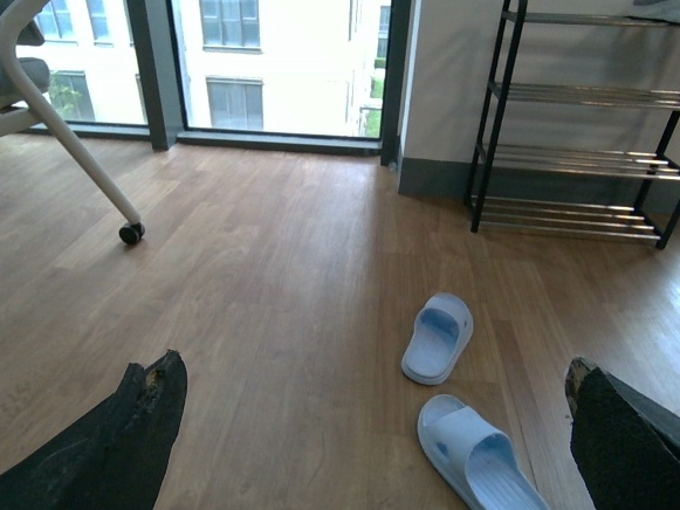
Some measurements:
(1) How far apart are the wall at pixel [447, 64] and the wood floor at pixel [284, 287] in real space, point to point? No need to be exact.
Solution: Roughly 27 inches
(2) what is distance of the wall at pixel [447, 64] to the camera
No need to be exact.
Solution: Roughly 47 inches
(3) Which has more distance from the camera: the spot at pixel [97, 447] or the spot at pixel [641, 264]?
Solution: The spot at pixel [641, 264]
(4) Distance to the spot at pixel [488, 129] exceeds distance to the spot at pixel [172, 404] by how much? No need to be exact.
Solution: Roughly 46 inches
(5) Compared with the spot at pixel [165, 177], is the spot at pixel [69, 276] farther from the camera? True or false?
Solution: False
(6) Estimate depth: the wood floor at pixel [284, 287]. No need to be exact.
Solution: Roughly 38 inches
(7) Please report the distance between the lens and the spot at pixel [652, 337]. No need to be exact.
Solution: Roughly 33 inches
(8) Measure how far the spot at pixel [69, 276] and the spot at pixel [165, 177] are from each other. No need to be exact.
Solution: Roughly 23 inches
